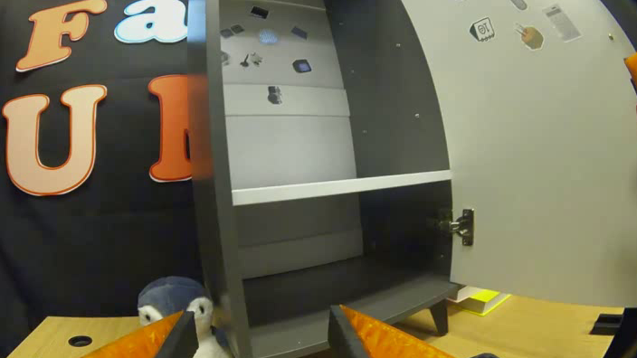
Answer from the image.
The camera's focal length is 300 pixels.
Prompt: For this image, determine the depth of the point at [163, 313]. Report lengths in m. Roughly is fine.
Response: roughly 0.27 metres

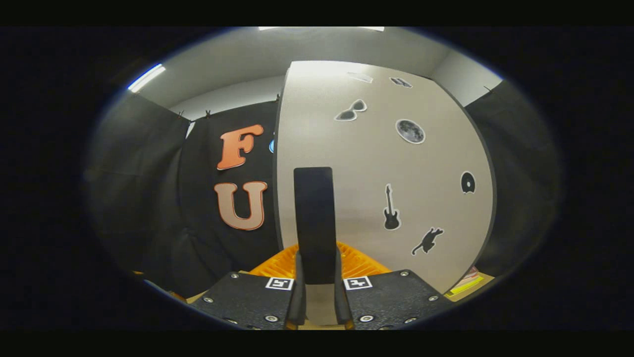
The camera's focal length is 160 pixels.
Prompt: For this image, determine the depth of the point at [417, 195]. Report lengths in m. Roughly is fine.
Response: roughly 0.16 metres

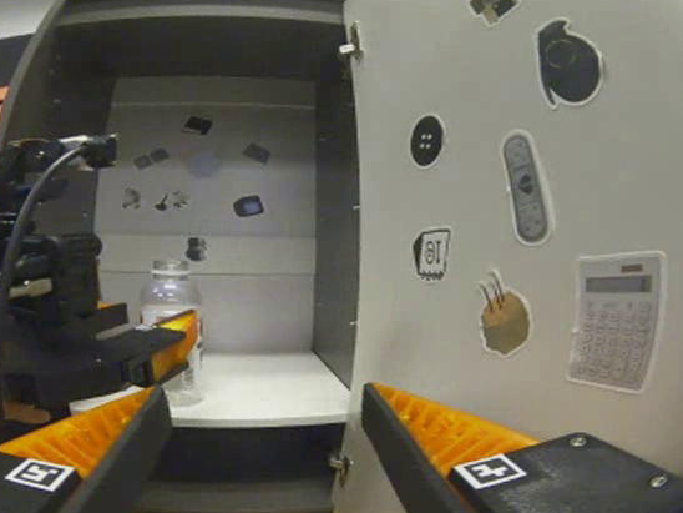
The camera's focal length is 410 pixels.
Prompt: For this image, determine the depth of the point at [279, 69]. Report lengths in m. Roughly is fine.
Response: roughly 0.51 metres

